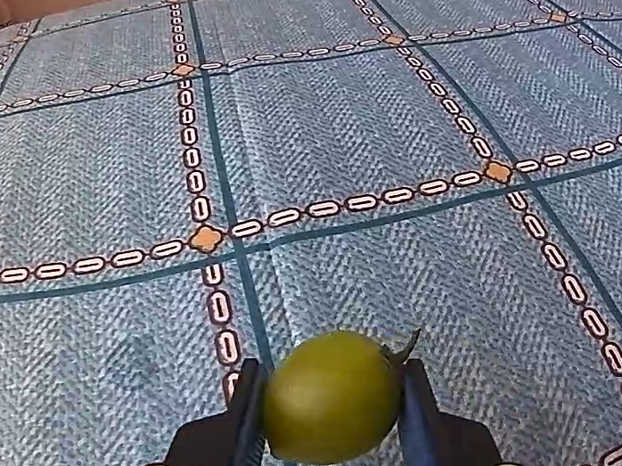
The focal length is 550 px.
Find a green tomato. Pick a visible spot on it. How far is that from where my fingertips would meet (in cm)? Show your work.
Where the fingertips would meet: at (326, 383), depth: about 13.1 cm
Green tomato: at (336, 394), depth: about 10.6 cm
Ahead = object depth - fingertip depth = 10.6 - 13.1 = -2.5 cm
Right of the fingertips: about 0.2 cm
Down from the fingertips: about -0.4 cm
Distance = sqrt(ahead^2 + right^2 + down^2) = sqrt((-2.5)^2 + 0.2^2 + (-0.4)^2) = 2.5 cm
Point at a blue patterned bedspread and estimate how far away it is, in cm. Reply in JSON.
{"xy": [20, 257], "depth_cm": 19.8}
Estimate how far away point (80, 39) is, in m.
0.337
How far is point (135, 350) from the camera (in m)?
0.176
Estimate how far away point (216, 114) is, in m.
0.260
